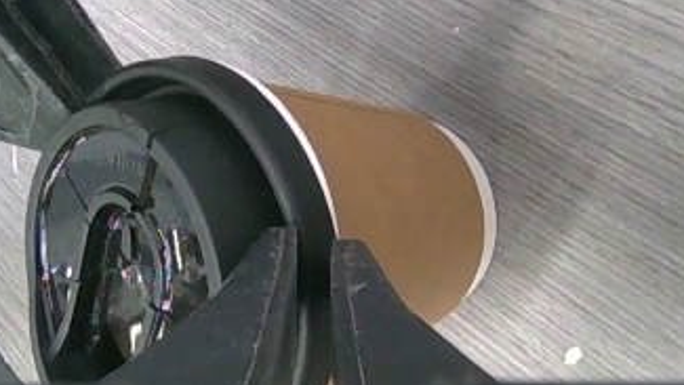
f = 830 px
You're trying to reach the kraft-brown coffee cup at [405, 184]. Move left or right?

right

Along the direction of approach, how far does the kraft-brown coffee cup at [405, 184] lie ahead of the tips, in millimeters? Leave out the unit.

35

